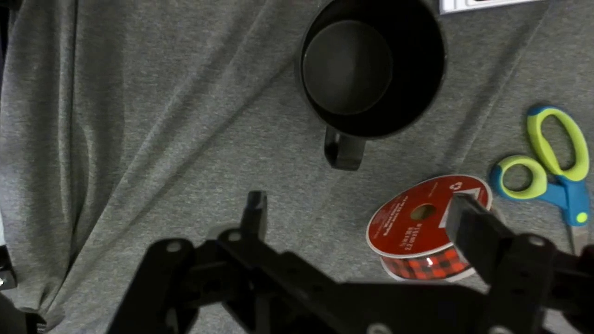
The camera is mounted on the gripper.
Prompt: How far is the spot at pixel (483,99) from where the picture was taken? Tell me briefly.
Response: About 296 millimeters.

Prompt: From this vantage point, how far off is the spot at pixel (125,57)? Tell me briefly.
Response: Around 275 millimeters.

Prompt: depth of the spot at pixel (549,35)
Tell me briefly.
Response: 285 millimeters from the camera.

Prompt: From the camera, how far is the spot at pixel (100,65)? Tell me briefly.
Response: It's roughly 270 millimeters from the lens.

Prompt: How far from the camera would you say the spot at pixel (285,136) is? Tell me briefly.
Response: Roughly 296 millimeters.

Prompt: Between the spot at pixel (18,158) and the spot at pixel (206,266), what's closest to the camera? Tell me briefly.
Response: Looks like the spot at pixel (206,266).

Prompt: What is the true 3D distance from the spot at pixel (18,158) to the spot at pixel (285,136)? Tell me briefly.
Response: That's roughly 210 millimeters.

